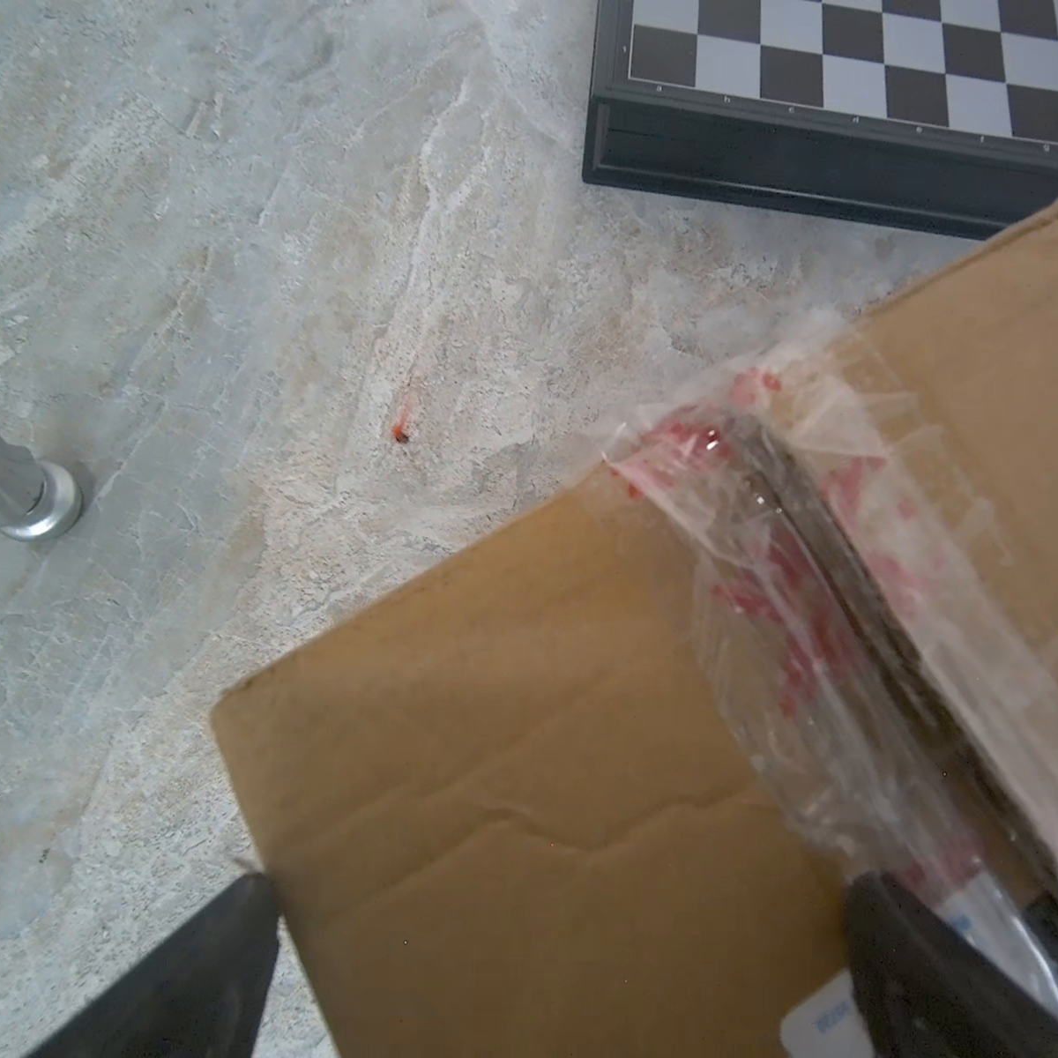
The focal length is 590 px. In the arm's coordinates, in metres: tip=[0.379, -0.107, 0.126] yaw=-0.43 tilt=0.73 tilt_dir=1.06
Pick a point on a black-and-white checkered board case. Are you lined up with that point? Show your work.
Black-and-white checkered board case: pixel (977, 90)
Going straight down, the gripper lands at: (550, 906)
Gap right in the picture ≈ 0.189 m
Gap up in the picture ≈ 0.274 m
Picture right, in the arm's axes = (cos(yaw), sin(yaw)) = (cos(-0.43), sin(-0.43)) = (0.909, -0.417)
Picture up, in the arm's axes = (-sin(yaw), cos(yaw)) = (0.417, 0.909)
Move = gap right × picture right + gap up × picture up = 0.189 × (0.909, -0.417) + 0.274 × (0.417, 0.909) = (0.286, 0.170) m
Goal = tip + move = (0.379, -0.107) + (0.286, 0.170) = (0.665, 0.063) m
Length of the move = √(0.286² + 0.170²) = 0.333 m
Lined up (within 0.02 m)? 0.333 ≥ 0.02, so no
